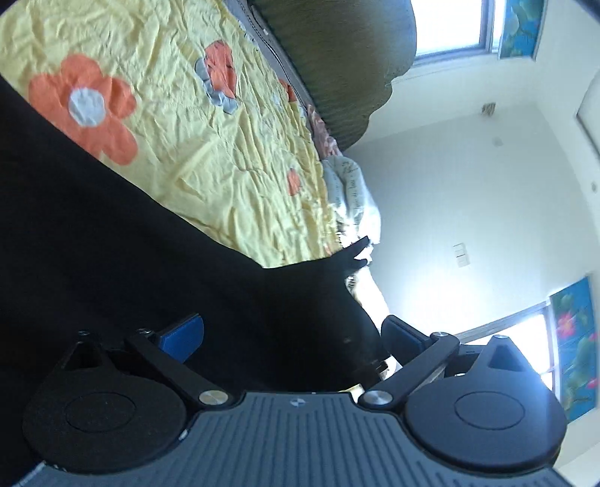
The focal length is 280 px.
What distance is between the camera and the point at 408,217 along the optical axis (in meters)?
1.98

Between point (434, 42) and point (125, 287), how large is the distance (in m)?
2.02

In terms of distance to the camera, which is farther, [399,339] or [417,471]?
[399,339]

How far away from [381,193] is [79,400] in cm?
222.8

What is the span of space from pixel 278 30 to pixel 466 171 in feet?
5.62

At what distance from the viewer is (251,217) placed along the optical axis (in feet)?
1.05

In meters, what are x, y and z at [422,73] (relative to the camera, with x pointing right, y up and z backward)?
(0.862, 1.221, -1.486)

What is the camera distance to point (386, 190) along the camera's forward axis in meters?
2.08

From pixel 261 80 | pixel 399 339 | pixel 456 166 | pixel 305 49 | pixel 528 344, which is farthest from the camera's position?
pixel 456 166

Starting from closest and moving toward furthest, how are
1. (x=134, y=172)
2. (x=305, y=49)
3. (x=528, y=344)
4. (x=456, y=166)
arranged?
(x=134, y=172) → (x=305, y=49) → (x=528, y=344) → (x=456, y=166)

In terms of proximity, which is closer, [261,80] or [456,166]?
[261,80]

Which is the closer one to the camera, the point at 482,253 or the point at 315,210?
the point at 315,210

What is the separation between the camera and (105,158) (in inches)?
5.53

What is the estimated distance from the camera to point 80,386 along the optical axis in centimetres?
5.0

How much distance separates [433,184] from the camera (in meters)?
1.95

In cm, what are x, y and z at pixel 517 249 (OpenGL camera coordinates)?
(166.7, 1.4, -162.3)

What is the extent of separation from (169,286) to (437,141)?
2.41 meters

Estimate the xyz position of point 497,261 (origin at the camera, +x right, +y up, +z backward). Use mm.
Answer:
(1487, -75, -1677)

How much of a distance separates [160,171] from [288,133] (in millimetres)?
465

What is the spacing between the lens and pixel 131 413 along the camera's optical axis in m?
0.05

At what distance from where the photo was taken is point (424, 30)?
3.841 feet

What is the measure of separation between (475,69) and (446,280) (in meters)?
1.61

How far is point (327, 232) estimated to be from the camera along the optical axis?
2.310ft
